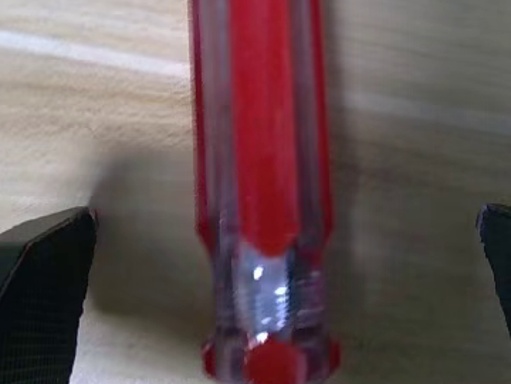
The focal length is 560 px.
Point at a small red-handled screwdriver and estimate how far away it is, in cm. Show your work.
Position in the image: (261, 145)
Edges: (196, 198), (330, 192)
Span in the image = sqrt((330 - 196)^2 + (198 - 192)^2) = 134 px
Real span ≈ 2.3 cm
Depth = focal length * real span / span in the image = 560 * 2.3 / 134 = 9.6 cm
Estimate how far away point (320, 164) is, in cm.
9.6
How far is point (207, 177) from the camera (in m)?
0.097
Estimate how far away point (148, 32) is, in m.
0.112
